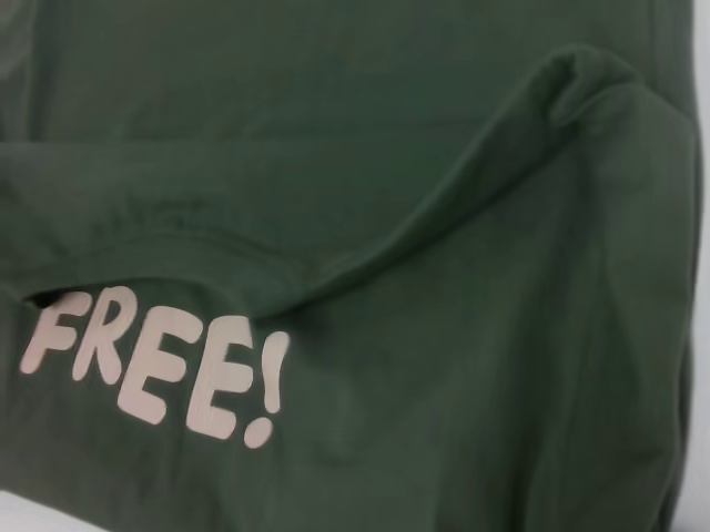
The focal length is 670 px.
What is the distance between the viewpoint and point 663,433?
21.8 cm

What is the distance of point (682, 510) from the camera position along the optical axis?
0.211m

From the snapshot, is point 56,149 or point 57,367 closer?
point 57,367

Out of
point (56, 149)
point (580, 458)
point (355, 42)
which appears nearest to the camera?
point (580, 458)

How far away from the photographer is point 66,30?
1.496ft

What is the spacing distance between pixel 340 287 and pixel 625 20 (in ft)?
0.514

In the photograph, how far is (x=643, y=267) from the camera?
9.27 inches

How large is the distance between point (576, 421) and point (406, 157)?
0.132 meters

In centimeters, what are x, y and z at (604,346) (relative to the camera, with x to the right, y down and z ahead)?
(8.4, 2.7, 23.3)

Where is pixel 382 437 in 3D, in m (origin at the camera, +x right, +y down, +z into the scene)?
(0.008, 0.065, 0.257)

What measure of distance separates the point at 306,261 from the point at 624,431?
0.149 meters

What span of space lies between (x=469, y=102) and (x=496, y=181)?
4.7cm

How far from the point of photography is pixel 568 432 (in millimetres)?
231

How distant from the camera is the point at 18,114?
0.452 meters

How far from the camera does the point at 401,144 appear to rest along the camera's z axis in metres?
0.301

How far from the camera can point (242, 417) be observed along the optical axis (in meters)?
0.294

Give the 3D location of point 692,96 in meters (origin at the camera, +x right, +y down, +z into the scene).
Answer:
(0.121, -0.063, 0.249)

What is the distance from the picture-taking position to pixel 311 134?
1.078 ft

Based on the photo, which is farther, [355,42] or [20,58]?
[20,58]

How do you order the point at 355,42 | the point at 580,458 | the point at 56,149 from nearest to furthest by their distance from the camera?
the point at 580,458 → the point at 355,42 → the point at 56,149

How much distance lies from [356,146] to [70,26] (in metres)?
0.262

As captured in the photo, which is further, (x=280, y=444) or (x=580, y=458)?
(x=280, y=444)

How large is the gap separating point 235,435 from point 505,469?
119 millimetres
